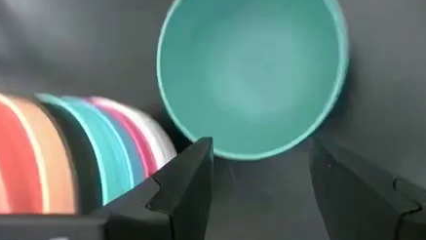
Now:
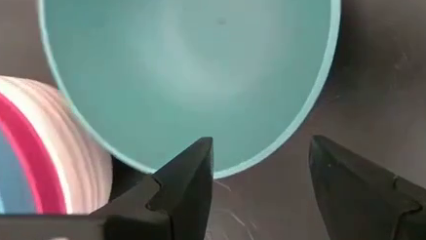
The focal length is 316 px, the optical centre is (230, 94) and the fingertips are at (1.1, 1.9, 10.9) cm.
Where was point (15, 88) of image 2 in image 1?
[132, 114]
